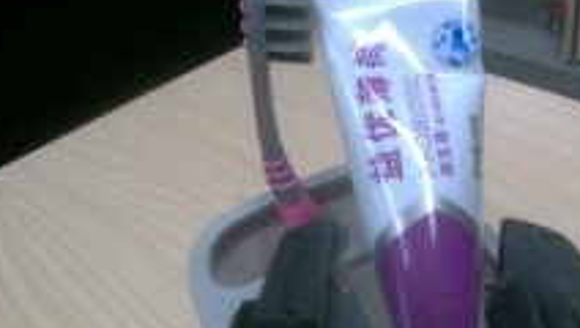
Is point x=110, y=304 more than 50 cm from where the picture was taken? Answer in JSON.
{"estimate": false}

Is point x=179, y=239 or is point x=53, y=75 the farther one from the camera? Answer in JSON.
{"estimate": "point x=53, y=75"}

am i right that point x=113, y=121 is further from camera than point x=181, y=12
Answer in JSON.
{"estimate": false}

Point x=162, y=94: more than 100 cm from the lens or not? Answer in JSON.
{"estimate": false}

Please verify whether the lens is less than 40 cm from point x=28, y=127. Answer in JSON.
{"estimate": false}

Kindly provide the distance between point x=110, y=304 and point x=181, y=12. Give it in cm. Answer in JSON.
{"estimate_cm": 39.2}

